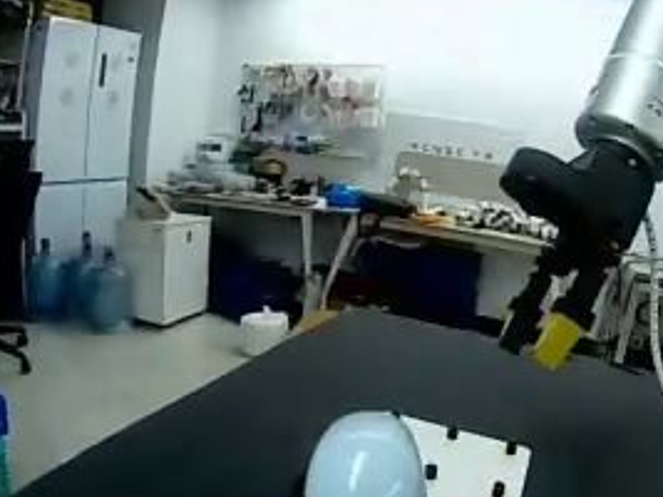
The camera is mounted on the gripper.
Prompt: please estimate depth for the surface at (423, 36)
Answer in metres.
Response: Approximately 3.29m.

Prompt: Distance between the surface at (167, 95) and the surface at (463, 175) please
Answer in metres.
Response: 2.18m

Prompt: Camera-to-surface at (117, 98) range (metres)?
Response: 3.36m or so.

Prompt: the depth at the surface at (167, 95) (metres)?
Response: Roughly 3.64m.

